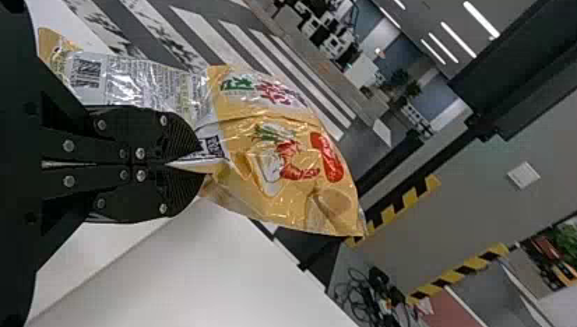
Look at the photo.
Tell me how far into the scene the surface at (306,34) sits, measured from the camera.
Around 862 centimeters.

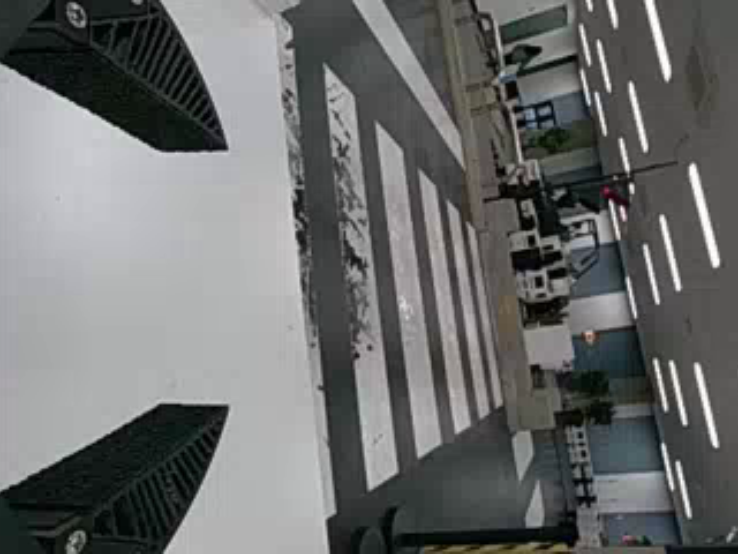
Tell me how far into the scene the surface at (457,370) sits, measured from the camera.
Around 430 centimeters.

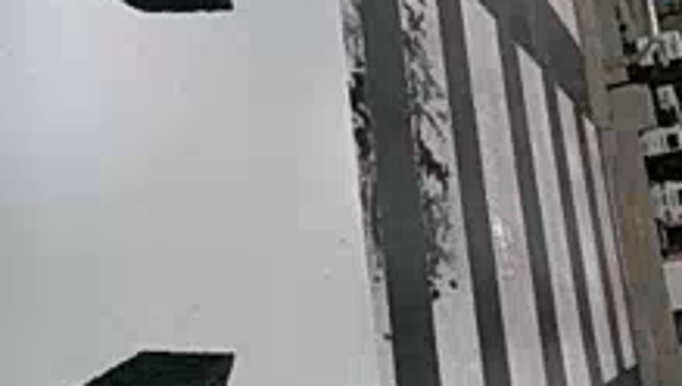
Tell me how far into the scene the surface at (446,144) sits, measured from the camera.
Around 287 centimeters.

